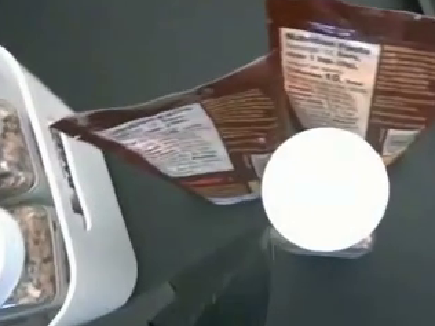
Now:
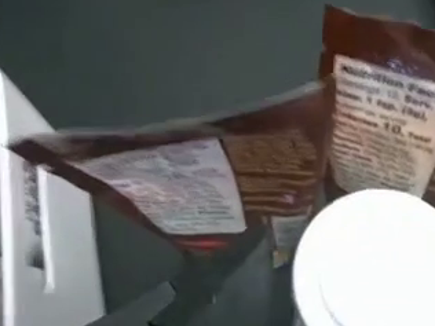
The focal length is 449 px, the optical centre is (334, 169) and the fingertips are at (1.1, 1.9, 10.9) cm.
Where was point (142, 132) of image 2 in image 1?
[142, 106]
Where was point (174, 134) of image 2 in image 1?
[165, 104]
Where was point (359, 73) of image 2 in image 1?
[300, 38]
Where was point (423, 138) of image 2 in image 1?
[357, 82]
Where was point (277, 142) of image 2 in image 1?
[242, 99]
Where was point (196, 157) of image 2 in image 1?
[184, 117]
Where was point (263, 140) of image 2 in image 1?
[232, 99]
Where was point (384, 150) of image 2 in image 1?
[330, 94]
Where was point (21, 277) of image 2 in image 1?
[70, 222]
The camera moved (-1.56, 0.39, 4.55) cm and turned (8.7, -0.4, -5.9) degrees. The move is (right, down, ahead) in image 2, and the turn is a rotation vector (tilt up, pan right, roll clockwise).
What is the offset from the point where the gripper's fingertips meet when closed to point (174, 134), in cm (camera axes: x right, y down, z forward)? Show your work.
In image 1: (165, 104)
Lens distortion: small
With the camera's turn undone = (165, 104) rotated by (-8.7, 0.4, 5.9) degrees = (175, 156)
Parallax in y = 156 - 134 = 22 px
Pixels from centre = 156 - 169 = -13 px
Depth = (focal length · move down - pixels from centre · move ahead) / parallax = (449 · 0.39 - (-13) · 4.55) / 22 = (175.11 - (-59.15)) / 22 = 234.26 / 22 = 10.6 cm
Right of the camera = (x - centre x) · depth / focal length = (174 - 334) · 10.6 / 449 = -3.8 cm
Down from the camera = (y - centre y) · depth / focal length = (134 - 169) · 10.6 / 449 = -0.8 cm
Offset = (right, down, depth) - fingertips = (-3.8, -0.8, 10.6) - (1.1, 1.9, 10.9) = (-4.9, -2.7, -0.3) cm
Would the fingertips close on that exact spot? no
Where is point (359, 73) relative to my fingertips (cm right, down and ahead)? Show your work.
In image 1: (300, 38)
Lens distortion: small
With the camera's turn undone = (300, 38) rotated by (-8.7, 0.4, 5.9) degrees = (314, 107)
Parallax in x = 314 - 359 = -45 px
Pixels from centre = 314 - 334 = -20 px
Depth = (focal length · move right - pixels from centre · move ahead) / parallax = (449 · (-1.56) - (-20) · 4.55) / (-45) = (-700.44 - (-91)) / (-45) = -609.44 / (-45) = 13.5 cm
Right of the camera = (x - centre x) · depth / focal length = (359 - 334) · 13.5 / 449 = 0.8 cm
Down from the camera = (y - centre y) · depth / focal length = (73 - 169) · 13.5 / 449 = -2.9 cm
Offset = (right, down, depth) - fingertips = (0.8, -2.9, 13.5) - (1.1, 1.9, 10.9) = (-0.3, -4.8, 2.6) cm
Would the fingertips close on that exact spot? no
